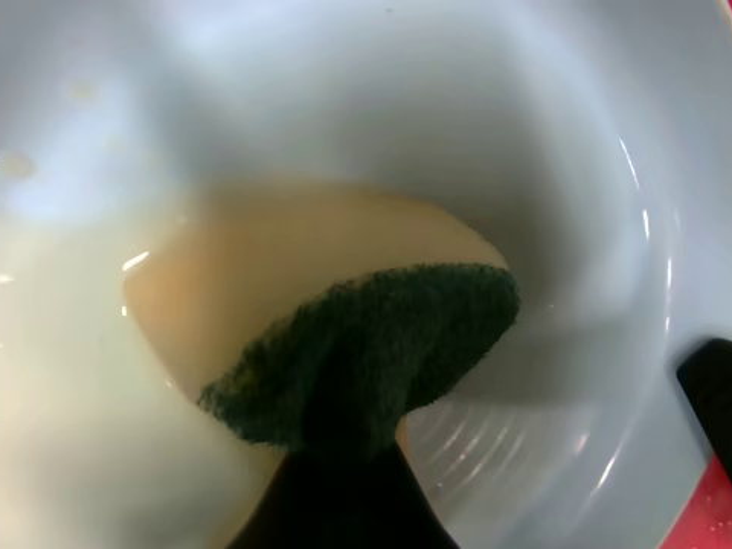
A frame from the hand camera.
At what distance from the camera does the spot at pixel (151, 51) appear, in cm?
Around 6.7 centimetres.

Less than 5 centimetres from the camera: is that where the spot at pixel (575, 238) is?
no

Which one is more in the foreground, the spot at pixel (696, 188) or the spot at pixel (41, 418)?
the spot at pixel (41, 418)

